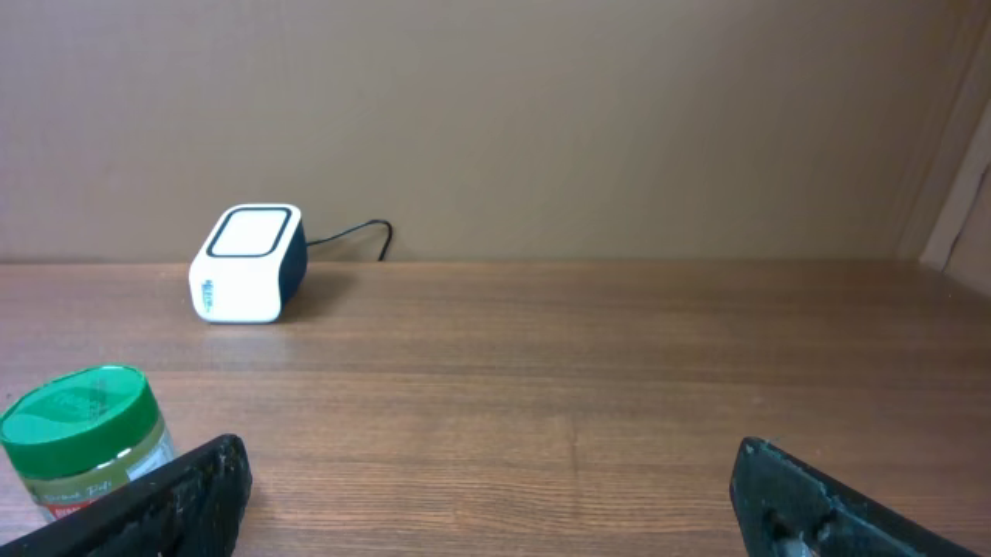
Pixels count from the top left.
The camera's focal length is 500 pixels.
<question>What about the green-lidded jar, within 50 centimetres of the jaw tips? (Y/N)</question>
<answer>Y</answer>
